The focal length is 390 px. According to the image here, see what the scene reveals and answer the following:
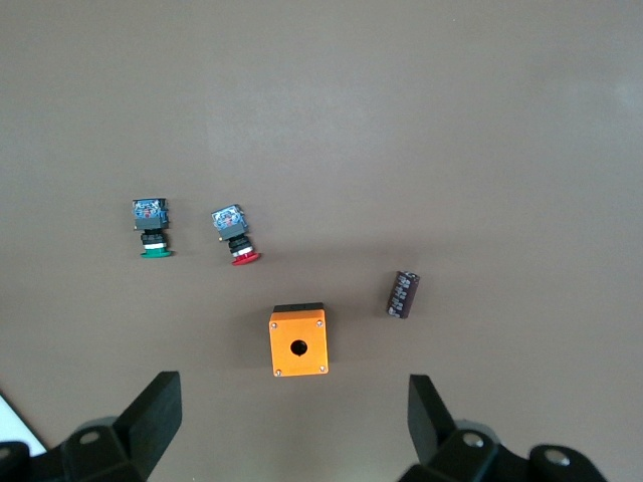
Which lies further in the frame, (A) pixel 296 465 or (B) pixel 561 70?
(A) pixel 296 465

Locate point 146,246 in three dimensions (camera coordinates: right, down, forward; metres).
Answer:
(-0.234, 0.005, 0.509)

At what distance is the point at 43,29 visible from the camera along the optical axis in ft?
1.592

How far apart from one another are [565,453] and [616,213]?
22.94 inches

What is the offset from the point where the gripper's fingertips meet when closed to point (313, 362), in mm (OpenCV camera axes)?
(-2, 97, 346)

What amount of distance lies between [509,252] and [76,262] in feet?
2.012

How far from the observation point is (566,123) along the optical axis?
52.3 centimetres

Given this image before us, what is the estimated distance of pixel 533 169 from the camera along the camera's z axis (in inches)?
21.00

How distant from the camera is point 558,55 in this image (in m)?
0.507

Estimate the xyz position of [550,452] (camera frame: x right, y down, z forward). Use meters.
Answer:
(0.058, 0.054, 0.098)

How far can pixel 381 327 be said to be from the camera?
571mm

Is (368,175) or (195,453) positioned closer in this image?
(368,175)

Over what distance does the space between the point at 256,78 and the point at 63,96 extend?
252mm

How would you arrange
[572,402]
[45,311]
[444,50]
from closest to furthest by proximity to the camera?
[444,50], [45,311], [572,402]

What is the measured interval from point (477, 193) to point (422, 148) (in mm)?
101

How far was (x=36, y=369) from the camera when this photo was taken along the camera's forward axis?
0.569 meters

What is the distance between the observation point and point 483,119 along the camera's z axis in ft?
1.705

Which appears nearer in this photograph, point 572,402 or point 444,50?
point 444,50

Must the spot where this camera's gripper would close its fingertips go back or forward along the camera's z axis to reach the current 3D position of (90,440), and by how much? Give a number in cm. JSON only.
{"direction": "back", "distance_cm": 6.0}

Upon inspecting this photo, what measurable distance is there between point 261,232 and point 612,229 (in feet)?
1.640

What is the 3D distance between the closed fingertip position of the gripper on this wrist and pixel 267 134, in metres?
0.412

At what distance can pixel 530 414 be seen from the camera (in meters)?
0.603

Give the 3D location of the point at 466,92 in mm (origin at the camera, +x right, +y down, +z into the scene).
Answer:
(189, -199, 513)

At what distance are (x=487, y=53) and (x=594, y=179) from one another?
0.230 metres

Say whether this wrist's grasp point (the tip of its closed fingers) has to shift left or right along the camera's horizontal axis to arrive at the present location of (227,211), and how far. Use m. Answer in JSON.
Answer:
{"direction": "left", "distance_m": 0.115}

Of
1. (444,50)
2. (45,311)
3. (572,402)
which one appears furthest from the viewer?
(572,402)

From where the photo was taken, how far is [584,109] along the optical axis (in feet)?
1.708
